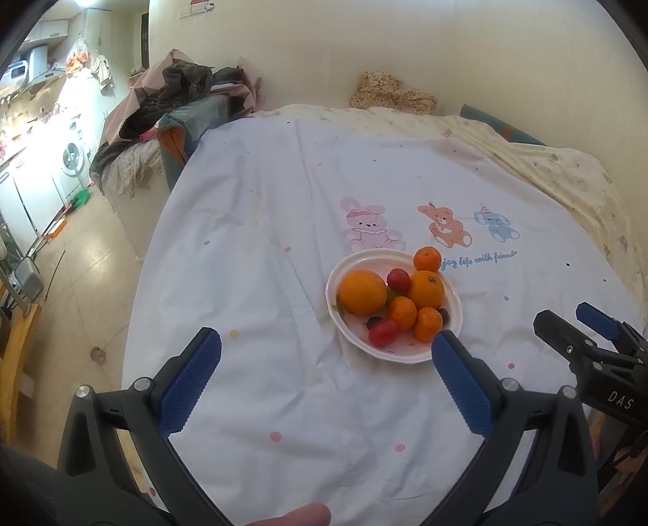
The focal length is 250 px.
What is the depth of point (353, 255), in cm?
38.4
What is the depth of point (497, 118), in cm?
108.6
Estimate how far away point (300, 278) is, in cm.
35.4
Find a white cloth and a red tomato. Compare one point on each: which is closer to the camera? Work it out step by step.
White cloth: pixel (298, 417), depth ≈ 21.1 cm
Red tomato: pixel (385, 331), depth ≈ 28.2 cm
Depths: 21.1 < 28.2
Closer: white cloth
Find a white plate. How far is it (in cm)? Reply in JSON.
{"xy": [406, 349], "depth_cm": 29.0}
